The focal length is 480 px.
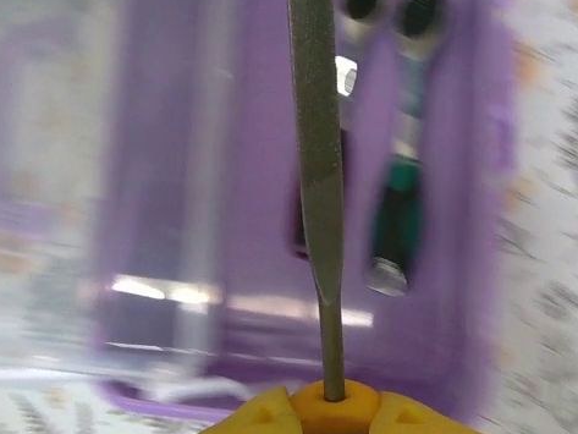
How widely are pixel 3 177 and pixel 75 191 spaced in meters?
0.051

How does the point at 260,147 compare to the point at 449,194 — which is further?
the point at 260,147

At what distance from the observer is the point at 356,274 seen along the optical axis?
0.238m

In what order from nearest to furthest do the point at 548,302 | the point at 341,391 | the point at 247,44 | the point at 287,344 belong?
the point at 341,391 < the point at 548,302 < the point at 287,344 < the point at 247,44

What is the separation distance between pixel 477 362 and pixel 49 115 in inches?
10.96

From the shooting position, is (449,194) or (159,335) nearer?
(449,194)

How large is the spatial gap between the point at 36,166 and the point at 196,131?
10.3cm

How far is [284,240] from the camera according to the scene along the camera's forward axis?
0.251 m

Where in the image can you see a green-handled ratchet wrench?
(405,154)

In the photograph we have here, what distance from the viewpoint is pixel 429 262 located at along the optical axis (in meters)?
0.230

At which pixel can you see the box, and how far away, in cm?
(241,191), 26.1 cm

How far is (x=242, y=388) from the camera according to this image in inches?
9.73

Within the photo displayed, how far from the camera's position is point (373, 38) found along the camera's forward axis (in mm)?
249

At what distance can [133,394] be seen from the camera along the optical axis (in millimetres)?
263

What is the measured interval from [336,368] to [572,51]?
0.730 ft

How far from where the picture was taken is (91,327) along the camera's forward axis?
0.275m

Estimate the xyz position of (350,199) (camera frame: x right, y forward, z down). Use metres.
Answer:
(0.031, 0.242, -0.008)

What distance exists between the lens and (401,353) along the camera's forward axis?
8.94 inches

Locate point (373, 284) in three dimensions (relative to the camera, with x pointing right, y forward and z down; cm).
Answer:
(4.0, 22.0, 3.2)
